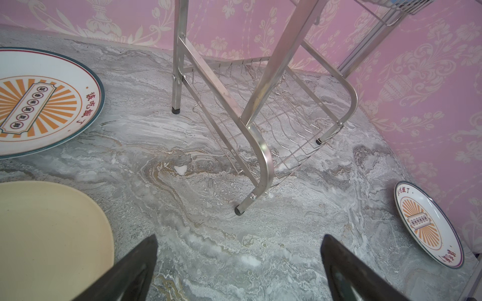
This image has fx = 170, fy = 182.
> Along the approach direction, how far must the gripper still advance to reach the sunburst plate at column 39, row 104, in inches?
7.9 inches.
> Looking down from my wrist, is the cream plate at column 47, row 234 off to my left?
Yes.
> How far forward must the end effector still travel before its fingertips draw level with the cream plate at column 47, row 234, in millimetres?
71 millimetres.
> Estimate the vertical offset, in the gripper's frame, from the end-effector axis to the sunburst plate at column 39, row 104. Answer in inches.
1.0 inches up.
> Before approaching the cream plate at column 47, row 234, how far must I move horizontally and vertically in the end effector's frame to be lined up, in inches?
8.9 inches left, then 3.4 inches down.
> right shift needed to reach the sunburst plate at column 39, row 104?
No.
